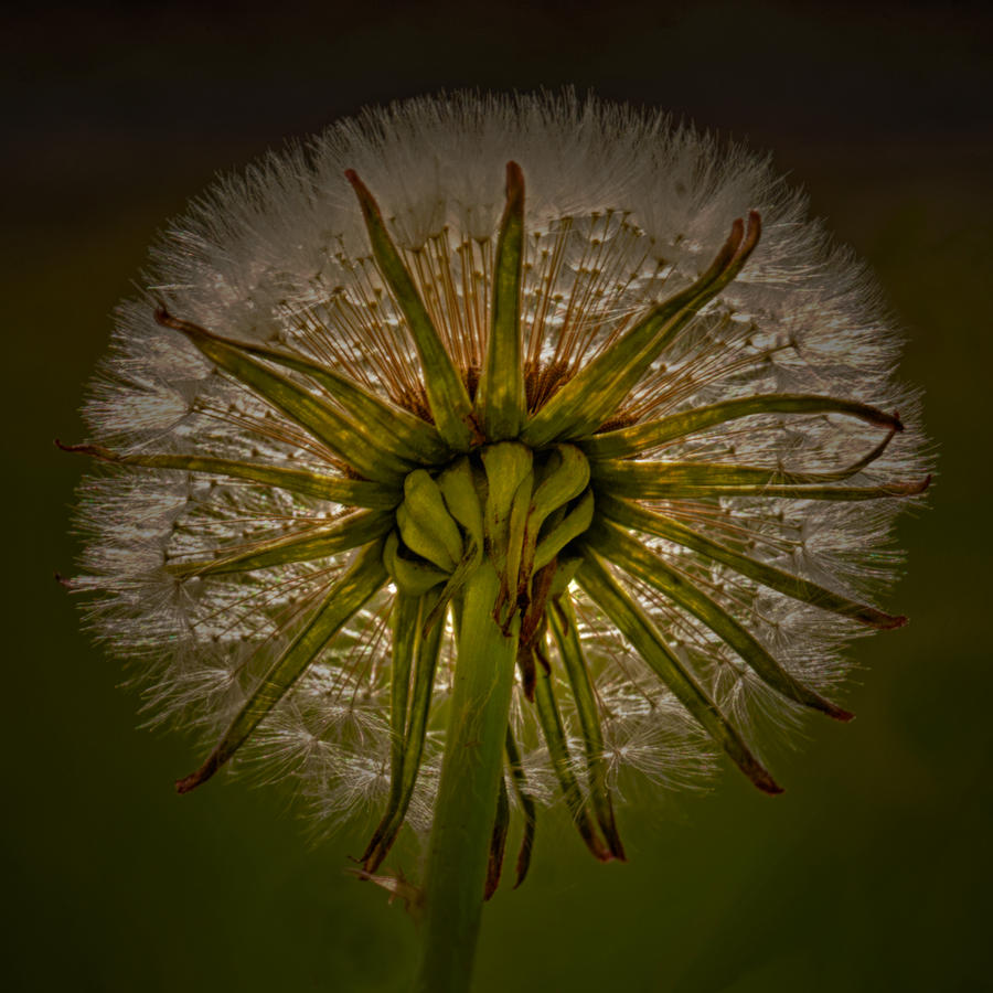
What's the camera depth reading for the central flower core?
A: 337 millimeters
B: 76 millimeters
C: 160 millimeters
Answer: B
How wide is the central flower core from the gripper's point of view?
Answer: 11 millimeters
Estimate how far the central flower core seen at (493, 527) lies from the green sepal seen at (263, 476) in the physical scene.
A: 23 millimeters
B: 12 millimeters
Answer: B
